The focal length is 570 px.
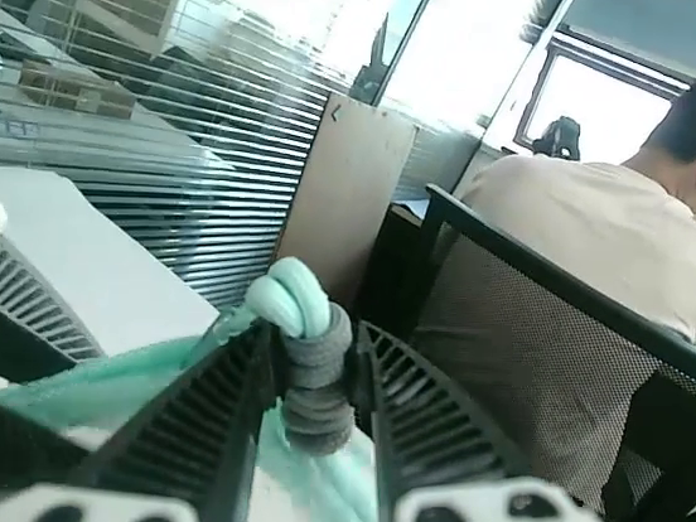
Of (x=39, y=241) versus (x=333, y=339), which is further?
(x=39, y=241)

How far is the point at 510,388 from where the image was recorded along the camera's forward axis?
0.779 meters

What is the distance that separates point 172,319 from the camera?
1.931 feet

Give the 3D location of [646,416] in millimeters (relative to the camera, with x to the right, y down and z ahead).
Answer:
(362, 189, 702)

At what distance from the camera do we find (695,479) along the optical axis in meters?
0.688

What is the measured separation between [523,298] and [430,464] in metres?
0.696

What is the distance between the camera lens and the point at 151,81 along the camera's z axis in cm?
93.4

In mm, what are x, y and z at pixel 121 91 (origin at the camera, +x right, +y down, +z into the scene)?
(-360, -270, 897)

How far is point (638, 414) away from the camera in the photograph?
27.82 inches

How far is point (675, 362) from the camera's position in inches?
25.22

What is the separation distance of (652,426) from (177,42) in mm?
894

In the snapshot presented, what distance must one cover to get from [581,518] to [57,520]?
0.066 meters

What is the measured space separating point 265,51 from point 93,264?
0.644m

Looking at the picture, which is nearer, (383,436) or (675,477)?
(383,436)

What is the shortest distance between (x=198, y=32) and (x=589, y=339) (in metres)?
0.775

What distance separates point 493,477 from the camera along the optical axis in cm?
8.5

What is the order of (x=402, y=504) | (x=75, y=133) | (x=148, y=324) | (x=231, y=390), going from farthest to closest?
(x=75, y=133), (x=148, y=324), (x=231, y=390), (x=402, y=504)

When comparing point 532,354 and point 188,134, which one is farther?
point 188,134

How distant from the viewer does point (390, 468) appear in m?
0.087

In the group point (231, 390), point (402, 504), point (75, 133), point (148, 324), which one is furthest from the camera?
point (75, 133)

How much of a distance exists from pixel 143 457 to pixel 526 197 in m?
0.851

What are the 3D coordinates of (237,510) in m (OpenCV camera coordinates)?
(-0.017, 0.039, 0.091)

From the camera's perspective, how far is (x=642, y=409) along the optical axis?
2.304 ft
